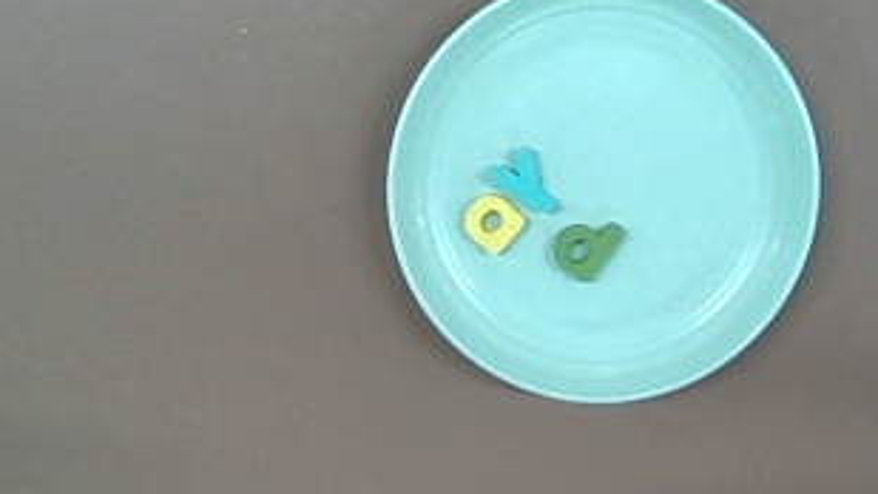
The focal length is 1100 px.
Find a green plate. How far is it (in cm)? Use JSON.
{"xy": [683, 129], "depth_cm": 51.6}
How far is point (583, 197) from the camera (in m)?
0.528
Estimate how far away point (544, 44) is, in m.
0.507
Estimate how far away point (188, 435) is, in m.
0.570
